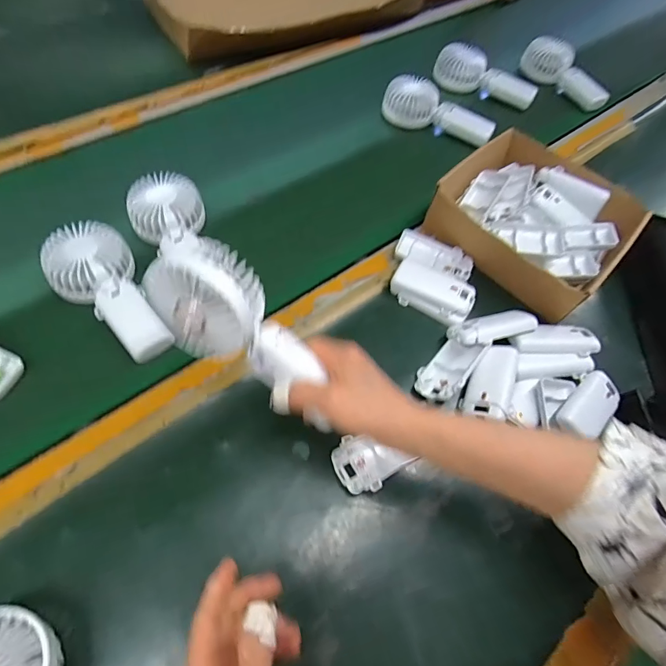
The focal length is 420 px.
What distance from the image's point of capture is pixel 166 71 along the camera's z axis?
2.478 ft

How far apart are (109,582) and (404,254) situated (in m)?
0.44

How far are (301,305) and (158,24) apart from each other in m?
0.69

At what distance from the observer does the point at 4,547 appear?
0.34 metres

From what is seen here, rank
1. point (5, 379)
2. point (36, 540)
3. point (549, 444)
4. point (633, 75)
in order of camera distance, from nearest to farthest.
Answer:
point (549, 444)
point (36, 540)
point (5, 379)
point (633, 75)

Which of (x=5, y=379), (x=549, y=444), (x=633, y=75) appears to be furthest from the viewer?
(x=633, y=75)

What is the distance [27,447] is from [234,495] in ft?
0.71

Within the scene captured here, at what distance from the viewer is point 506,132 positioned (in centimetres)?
57.4

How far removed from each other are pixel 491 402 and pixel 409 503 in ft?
0.41

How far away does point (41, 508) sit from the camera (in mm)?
352

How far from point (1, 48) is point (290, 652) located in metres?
0.98

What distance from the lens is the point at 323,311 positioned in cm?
47.8

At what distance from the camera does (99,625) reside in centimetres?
32.0

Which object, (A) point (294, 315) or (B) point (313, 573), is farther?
(A) point (294, 315)

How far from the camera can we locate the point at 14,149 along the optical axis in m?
0.60

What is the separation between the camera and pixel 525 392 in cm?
43.0

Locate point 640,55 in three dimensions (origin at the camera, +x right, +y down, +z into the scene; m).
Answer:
(0.632, -0.569, 0.862)

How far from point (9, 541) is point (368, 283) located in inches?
16.34

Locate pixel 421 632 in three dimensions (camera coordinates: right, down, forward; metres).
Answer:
(0.070, 0.238, 0.334)

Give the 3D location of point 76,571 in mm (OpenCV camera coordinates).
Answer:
(-203, 189, 333)

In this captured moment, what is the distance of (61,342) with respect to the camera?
1.458 ft

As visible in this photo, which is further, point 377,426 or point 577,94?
point 577,94

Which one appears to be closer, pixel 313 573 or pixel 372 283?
pixel 313 573
